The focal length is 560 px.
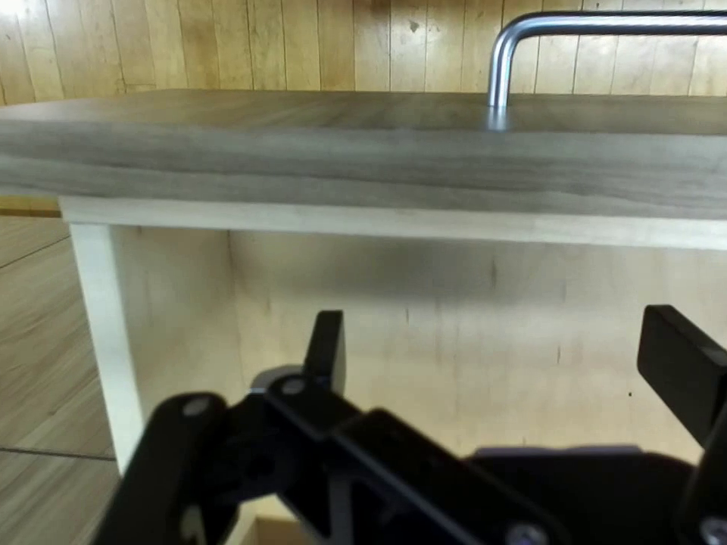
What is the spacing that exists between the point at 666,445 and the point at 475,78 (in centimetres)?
72.2

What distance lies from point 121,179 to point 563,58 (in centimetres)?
85.0

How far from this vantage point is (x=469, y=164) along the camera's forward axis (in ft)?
0.426

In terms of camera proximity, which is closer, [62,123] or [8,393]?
[62,123]

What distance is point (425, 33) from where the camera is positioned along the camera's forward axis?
33.92 inches

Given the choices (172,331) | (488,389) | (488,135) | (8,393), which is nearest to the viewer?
(488,135)

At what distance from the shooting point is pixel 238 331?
28.8 cm

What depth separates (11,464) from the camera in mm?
386

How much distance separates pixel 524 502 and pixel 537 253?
0.183 metres

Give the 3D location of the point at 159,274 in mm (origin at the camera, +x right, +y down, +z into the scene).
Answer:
(-77, 1, 215)

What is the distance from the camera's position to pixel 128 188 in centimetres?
15.0

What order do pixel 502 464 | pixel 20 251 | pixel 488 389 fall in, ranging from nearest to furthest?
pixel 502 464
pixel 488 389
pixel 20 251

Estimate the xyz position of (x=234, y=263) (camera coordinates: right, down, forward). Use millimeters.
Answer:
(-63, -4, 274)

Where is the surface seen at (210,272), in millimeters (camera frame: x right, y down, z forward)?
(-69, 0, 254)

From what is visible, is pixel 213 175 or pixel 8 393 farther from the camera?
pixel 8 393

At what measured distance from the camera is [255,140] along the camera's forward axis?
137mm

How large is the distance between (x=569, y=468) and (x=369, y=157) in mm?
81

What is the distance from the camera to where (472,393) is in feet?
0.908

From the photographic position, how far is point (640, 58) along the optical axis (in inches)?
32.71

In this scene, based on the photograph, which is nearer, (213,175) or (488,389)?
(213,175)

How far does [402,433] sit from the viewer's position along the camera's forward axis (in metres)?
0.093

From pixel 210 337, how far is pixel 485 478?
20.2 cm

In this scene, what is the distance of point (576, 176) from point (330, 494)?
0.286 feet
